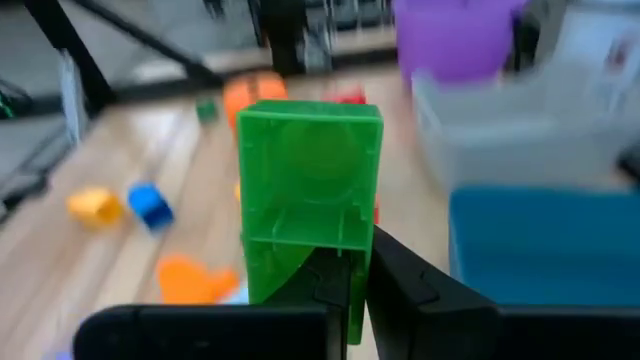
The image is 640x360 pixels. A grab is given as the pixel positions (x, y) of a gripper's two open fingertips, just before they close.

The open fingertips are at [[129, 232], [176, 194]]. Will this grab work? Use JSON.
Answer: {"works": true}

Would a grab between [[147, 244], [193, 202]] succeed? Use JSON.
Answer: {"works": false, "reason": "slips"}

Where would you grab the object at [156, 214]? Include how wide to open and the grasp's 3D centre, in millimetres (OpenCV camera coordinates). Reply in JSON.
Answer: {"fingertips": [[130, 223], [172, 197]], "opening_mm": 53, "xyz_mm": [-199, 33, 378]}

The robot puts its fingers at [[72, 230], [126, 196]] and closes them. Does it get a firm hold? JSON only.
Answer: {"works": true}

